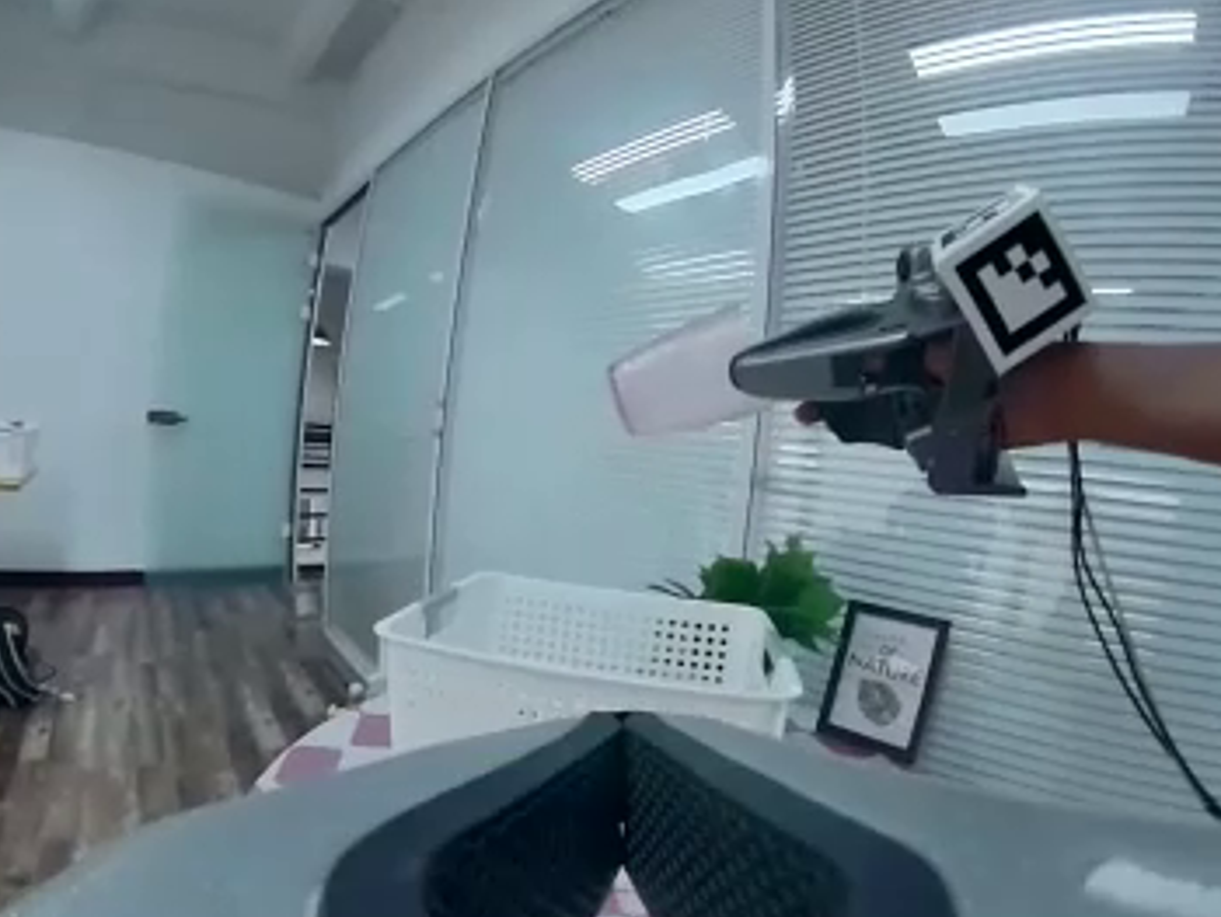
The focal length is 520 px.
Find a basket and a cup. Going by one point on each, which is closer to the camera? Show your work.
Basket: pixel (573, 653), depth ~ 62.1 cm
Cup: pixel (675, 388), depth ~ 34.2 cm
Compare the depths: 34.2 < 62.1
Closer: cup
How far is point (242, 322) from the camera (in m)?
2.727
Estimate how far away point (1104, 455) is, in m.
0.570
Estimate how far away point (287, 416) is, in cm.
300.2
